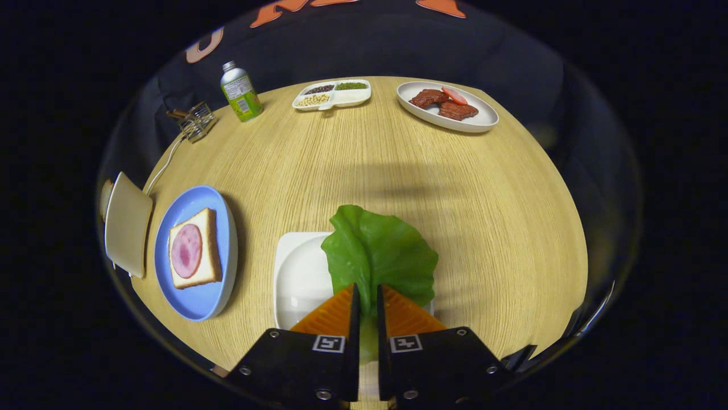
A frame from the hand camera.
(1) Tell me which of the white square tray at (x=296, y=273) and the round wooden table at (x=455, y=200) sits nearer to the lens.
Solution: white square tray
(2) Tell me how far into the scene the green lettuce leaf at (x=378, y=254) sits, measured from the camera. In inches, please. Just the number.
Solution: 5.8
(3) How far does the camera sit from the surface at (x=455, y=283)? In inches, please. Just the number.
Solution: 6.1
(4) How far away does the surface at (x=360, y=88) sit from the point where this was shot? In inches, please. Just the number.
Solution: 12.5
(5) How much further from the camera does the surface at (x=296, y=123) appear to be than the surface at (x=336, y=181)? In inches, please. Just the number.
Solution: 2.6
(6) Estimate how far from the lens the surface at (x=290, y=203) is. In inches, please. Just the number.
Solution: 8.1
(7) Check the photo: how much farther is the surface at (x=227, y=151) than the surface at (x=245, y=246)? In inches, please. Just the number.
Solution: 3.4
